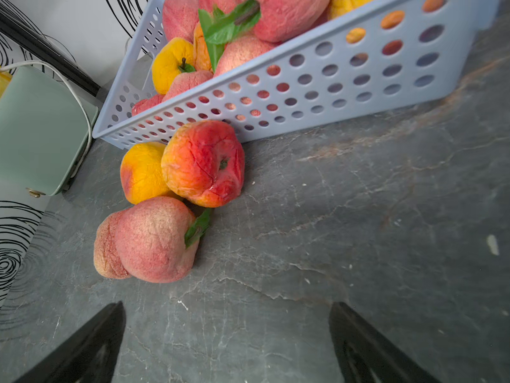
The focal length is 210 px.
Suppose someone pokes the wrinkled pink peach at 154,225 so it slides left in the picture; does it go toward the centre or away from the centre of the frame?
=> Away from the centre
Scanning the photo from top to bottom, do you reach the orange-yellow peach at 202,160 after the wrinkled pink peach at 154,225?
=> No
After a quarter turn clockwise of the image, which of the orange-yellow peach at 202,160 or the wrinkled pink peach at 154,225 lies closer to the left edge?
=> The wrinkled pink peach
